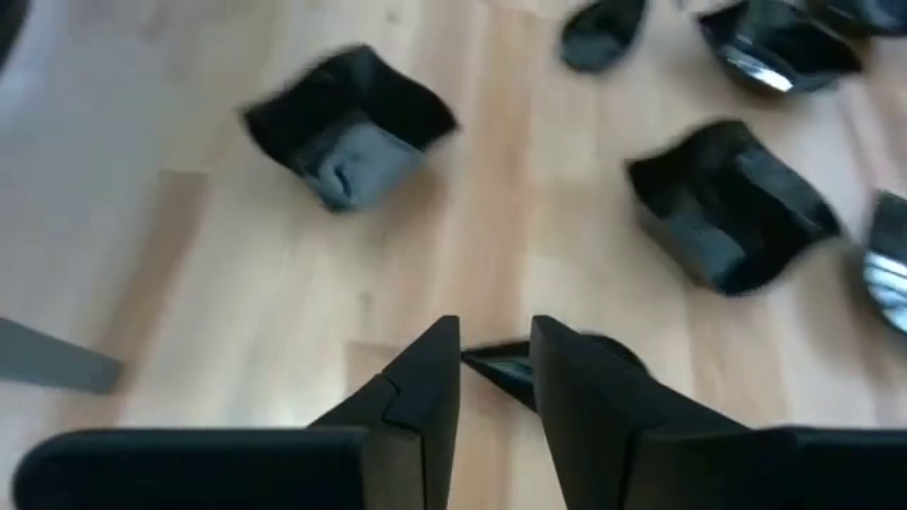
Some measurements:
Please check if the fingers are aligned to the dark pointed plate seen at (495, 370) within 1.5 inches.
Nope
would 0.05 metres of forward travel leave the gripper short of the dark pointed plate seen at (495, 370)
Yep
